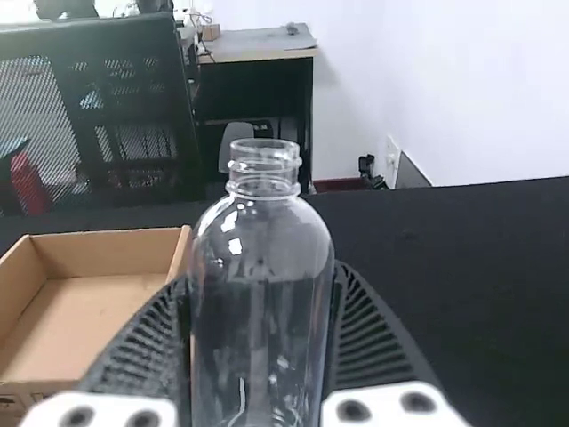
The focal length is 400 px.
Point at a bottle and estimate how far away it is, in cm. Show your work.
Position in the image: (261, 270)
Edge pixels: (189, 282), (332, 282)
Size in pixels = 332 - 189 = 143 px
Physical size: about 4.1 cm
Distance = focal length * physical size / size in pixels = 400 * 4.1 / 143 = 11.5 cm
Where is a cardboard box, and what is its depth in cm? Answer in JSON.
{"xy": [72, 288], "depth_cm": 37.9}
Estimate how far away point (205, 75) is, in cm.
161.3
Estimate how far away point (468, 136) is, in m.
0.998
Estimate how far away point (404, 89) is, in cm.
136.5
